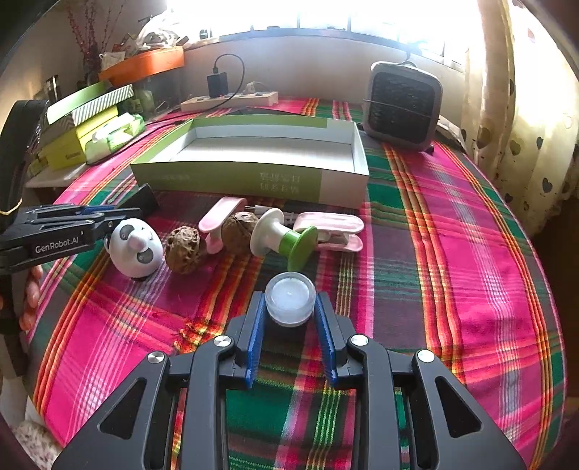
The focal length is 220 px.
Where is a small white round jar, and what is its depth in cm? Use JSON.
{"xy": [290, 298], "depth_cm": 11.5}
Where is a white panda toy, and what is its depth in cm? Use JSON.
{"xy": [136, 248], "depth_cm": 12.6}
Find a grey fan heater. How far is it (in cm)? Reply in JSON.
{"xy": [404, 105], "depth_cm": 24.2}
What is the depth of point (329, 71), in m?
0.470
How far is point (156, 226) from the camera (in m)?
0.176
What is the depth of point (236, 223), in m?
0.136
